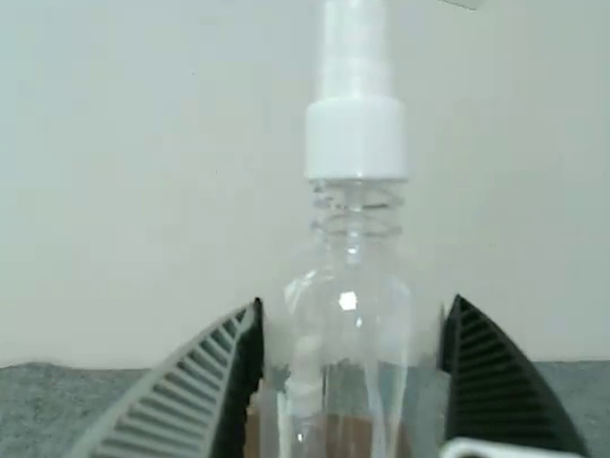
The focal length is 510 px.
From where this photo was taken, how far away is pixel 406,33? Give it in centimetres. 41.5 centimetres
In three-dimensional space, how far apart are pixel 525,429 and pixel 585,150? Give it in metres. 0.475 metres
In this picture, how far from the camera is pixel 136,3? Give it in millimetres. 373 millimetres
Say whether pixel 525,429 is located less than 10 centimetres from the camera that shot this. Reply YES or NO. YES
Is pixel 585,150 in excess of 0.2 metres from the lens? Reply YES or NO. YES
